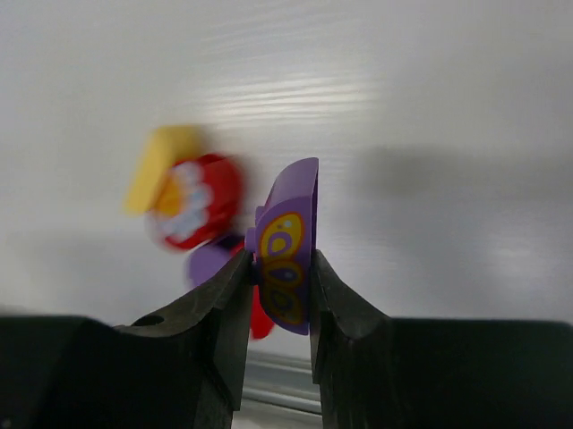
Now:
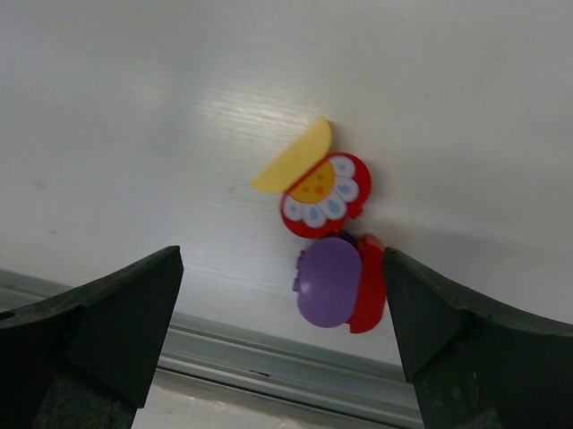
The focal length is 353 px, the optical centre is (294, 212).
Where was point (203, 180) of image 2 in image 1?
[114, 206]
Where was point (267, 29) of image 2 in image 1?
[114, 47]
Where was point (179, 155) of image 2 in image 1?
[90, 188]
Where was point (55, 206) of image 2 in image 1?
[27, 251]
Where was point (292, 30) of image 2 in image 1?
[133, 41]
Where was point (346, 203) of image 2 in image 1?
[205, 208]
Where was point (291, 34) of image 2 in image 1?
[134, 45]
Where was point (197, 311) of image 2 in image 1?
hidden
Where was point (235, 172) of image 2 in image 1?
hidden
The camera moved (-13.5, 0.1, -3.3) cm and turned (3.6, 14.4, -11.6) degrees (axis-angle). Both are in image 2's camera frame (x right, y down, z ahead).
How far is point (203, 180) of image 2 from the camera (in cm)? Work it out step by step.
In image 1: (114, 206)
Lens distortion: small
Without the rotation = (114, 206) rotated by (-3.6, -14.4, 11.6) degrees = (-12, 176)
Shift in x = -12 - 203 = -215 px
Pixels from centre = -12 - 294 = -306 px
Depth = (focal length * move right - pixels from centre * move ahead) / shift = (353 * (-13.5) - (-306) * (-3.3)) / (-215) = (-4765.5 - 1009.8) / (-215) = -5775.3 / (-215) = 26.9 cm
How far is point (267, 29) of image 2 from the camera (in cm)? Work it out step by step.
In image 1: (114, 47)
Lens distortion: small
Without the rotation = (114, 47) rotated by (-3.6, -14.4, 11.6) degrees = (36, 2)
Shift in x = 36 - 267 = -231 px
Pixels from centre = 36 - 294 = -258 px
Depth = (focal length * move right - pixels from centre * move ahead) / shift = (353 * (-13.5) - (-258) * (-3.3)) / (-231) = (-4765.5 - 851.4) / (-231) = -5616.9 / (-231) = 24.3 cm
